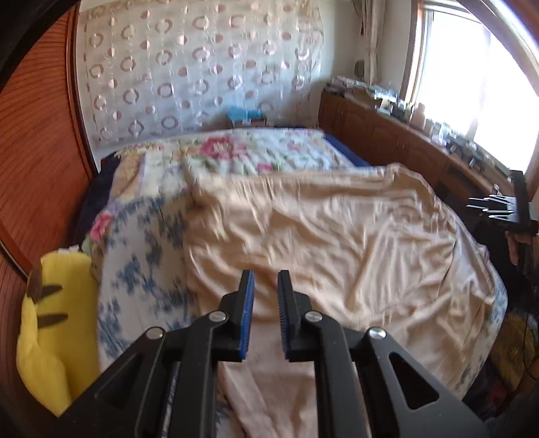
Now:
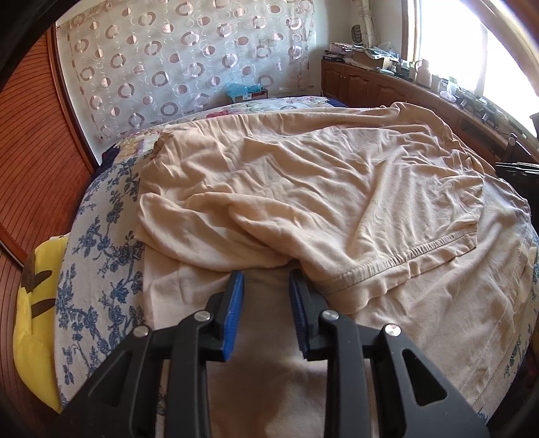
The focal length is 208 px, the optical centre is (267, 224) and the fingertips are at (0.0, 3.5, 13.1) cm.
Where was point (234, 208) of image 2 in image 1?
[272, 274]
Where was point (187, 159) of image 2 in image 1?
[229, 223]
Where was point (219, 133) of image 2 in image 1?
[250, 197]
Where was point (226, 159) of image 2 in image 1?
[259, 225]
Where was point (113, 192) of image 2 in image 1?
[146, 231]
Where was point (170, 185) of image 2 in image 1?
[214, 243]
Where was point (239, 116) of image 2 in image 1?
[267, 180]
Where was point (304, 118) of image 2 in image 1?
[317, 187]
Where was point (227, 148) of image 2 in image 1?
[258, 214]
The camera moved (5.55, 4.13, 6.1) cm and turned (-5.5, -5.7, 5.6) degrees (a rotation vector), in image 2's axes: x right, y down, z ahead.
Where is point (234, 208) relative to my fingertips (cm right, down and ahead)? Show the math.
Same point in image 1: (272, 274)
Lens distortion: small
Without the rotation = (272, 274) rotated by (5.5, 5.7, -5.6) degrees = (296, 252)
Disparity in x = 296 - 234 = 62 px
Pixels from centre = 296 - 267 = 29 px
Depth = (focal length × move right - pixels from centre × move ahead) / disparity = (208 × 5.55 - 29 × 6.1) / 62 = (1154.4 - 176.9) / 62 = 977.5 / 62 = 15.8 cm
Right of the camera = (x - centre x) × depth / focal length = (234 - 267) × 15.8 / 208 = -2.5 cm
Down from the camera = (y - centre y) × depth / focal length = (208 - 224) × 15.8 / 208 = -1.2 cm
Offset = (right, down, depth) - fingertips = (-2.5, -1.2, 15.8) - (0.0, 3.5, 13.1) = (-2.5, -4.7, 2.7) cm
Between the fingers? no
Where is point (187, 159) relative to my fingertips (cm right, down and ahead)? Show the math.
Same point in image 1: (229, 223)
Lens distortion: too large to triangulate
Depth ≈ 18.3 cm
Right of the camera ≈ -7.7 cm
Down from the camera ≈ -6.2 cm
Offset = (right, down, depth) - fingertips = (-7.7, -6.2, 18.3) - (0.0, 3.5, 13.1) = (-7.7, -9.7, 5.2) cm
Between the fingers? no
